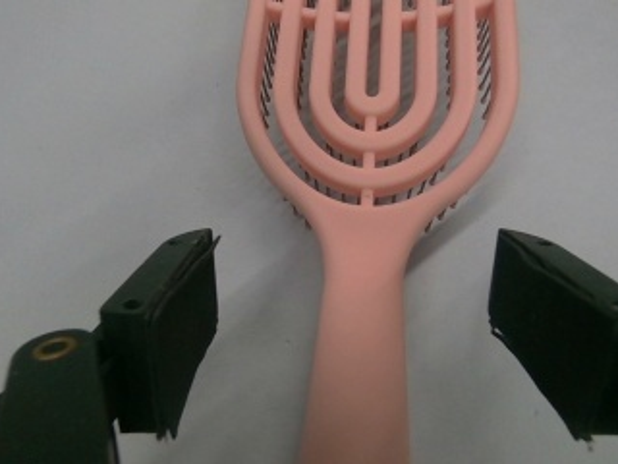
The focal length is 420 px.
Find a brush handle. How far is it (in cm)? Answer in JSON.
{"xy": [356, 426], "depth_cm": 9.2}
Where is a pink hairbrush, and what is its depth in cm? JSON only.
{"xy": [352, 140], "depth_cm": 10.9}
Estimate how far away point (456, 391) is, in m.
0.117
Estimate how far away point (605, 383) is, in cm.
6.7
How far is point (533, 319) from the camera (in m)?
0.083
